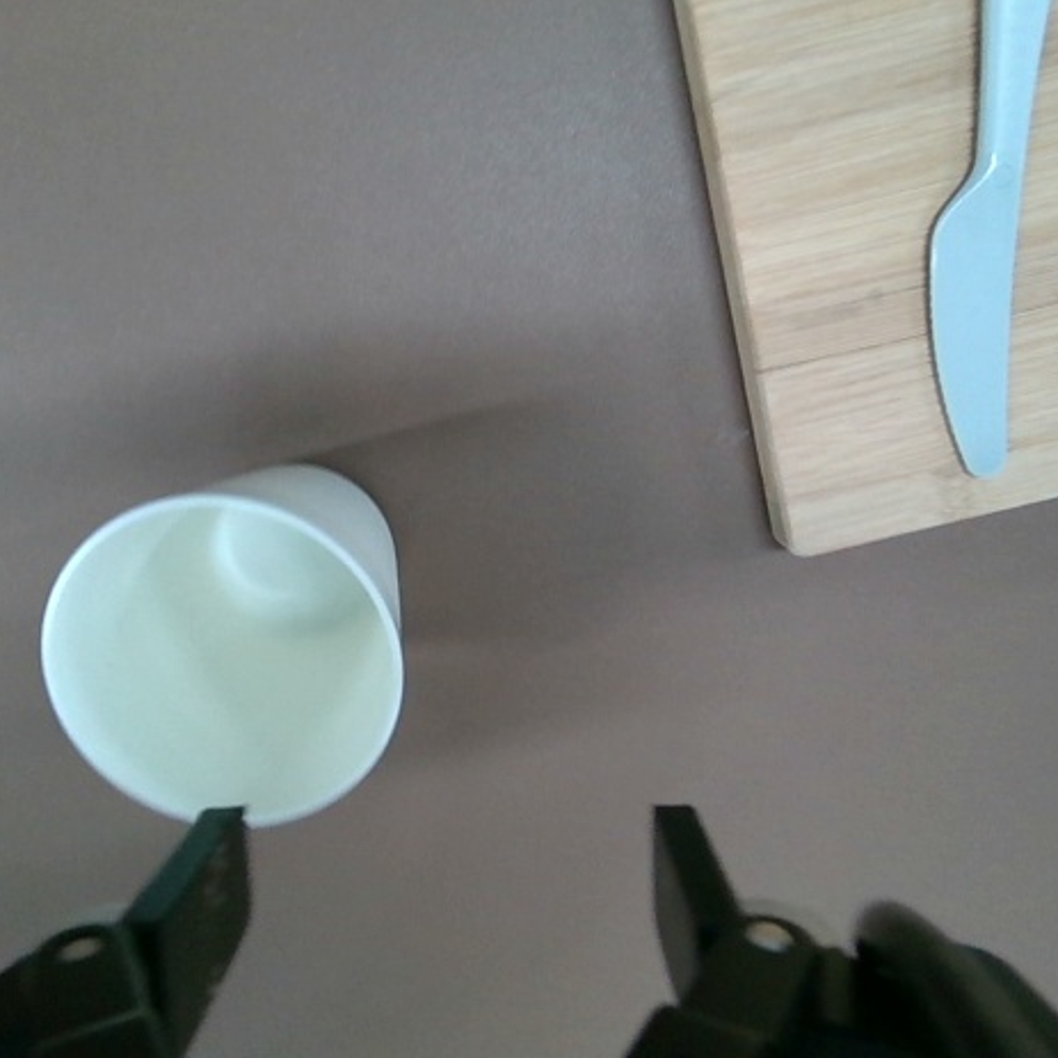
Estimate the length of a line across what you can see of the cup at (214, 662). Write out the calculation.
Physical size ≈ 7.9 cm
Opposite edges: (56, 708), (398, 610)
Apparent size = √((398 - 56)² + (708 - 610)²) = 356 px
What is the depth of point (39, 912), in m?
0.29
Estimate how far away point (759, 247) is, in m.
0.23
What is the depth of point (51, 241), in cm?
24.1
